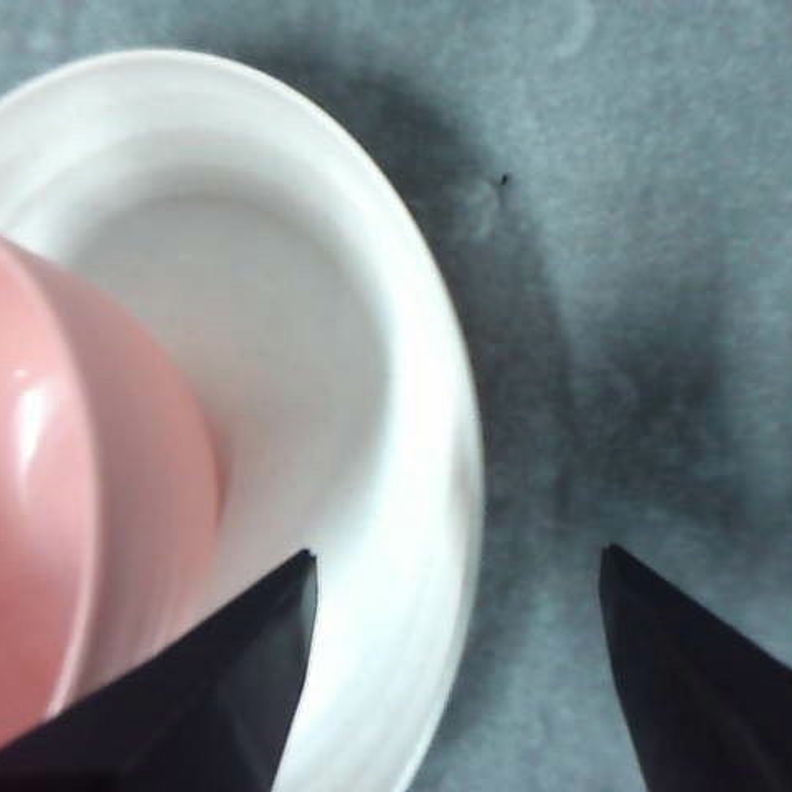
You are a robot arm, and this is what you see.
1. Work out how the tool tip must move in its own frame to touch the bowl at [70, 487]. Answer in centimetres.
Left 10.2 centimetres, then down 2.2 centimetres, then forward 7.1 centimetres
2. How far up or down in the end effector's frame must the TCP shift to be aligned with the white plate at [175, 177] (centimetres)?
Up 5.5 centimetres
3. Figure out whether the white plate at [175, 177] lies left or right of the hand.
Left
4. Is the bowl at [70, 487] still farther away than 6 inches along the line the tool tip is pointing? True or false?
False
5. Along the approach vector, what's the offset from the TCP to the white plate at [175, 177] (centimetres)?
9.6 centimetres
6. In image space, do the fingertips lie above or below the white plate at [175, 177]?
Below
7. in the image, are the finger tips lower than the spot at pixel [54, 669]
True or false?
False
